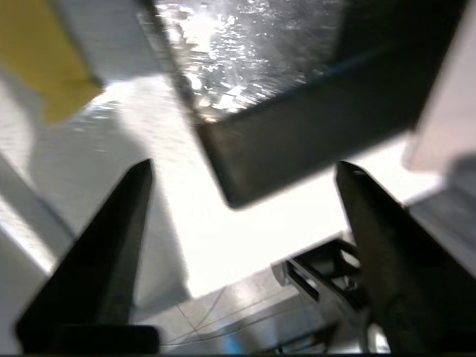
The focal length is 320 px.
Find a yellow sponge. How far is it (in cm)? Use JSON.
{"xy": [14, 29], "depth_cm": 21.5}
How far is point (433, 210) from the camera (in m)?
0.884
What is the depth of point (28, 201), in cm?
27.1
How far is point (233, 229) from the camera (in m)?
0.363
